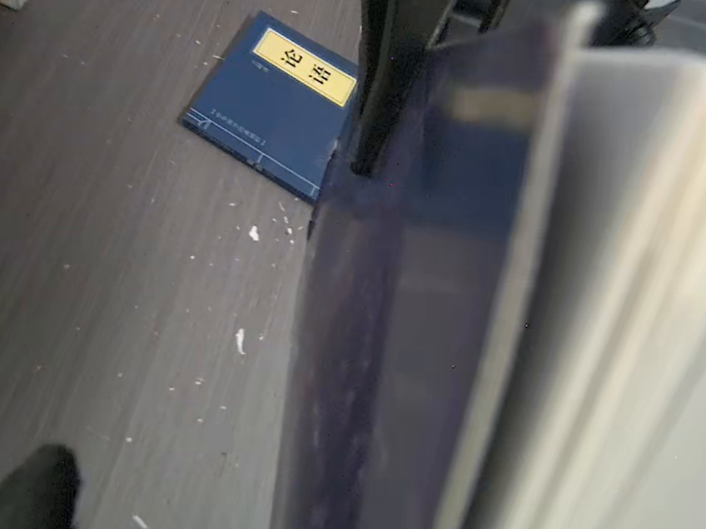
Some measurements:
Question: I'm trying to figure out if the surface at (105,268) or the surface at (261,9) is closer to the camera. Which?
A. the surface at (105,268)
B. the surface at (261,9)
Answer: A. the surface at (105,268)

Question: Relative to the camera, is the surface at (186,495) nearer than the surface at (529,32)?
A. Yes
B. No
Answer: B. No

Question: What is the distance between the camera and the surface at (644,494)?
Answer: 2 inches

Question: The surface at (129,86) is how far from the camera?
A. 16 inches
B. 9 inches
C. 61 inches
D. 32 inches
Answer: A. 16 inches

Question: I need to know: is the surface at (263,181) over 8.4 inches from the camera?
A. Yes
B. No
Answer: A. Yes

